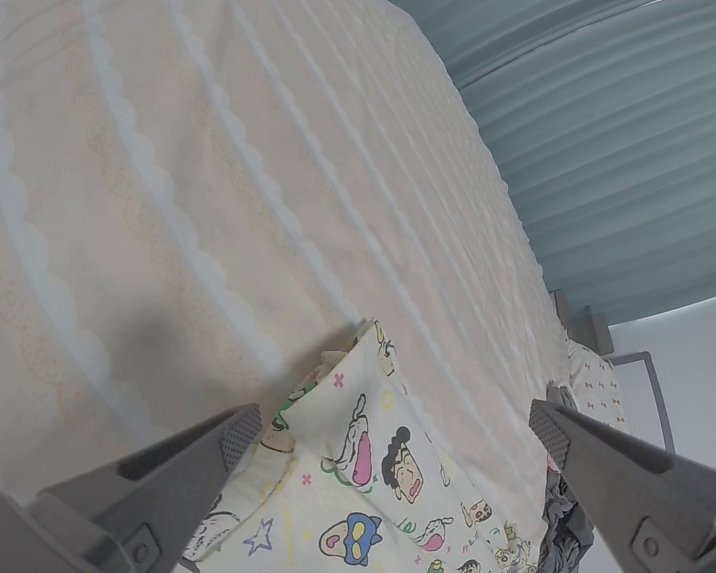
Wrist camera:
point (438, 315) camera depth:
34.1 cm
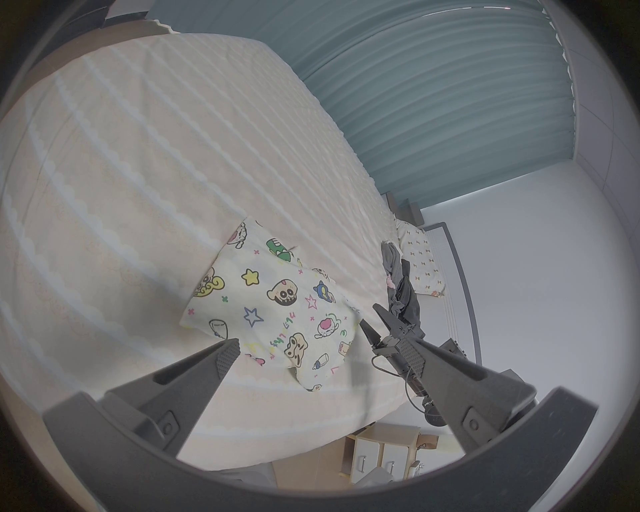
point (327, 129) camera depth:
78.1 cm
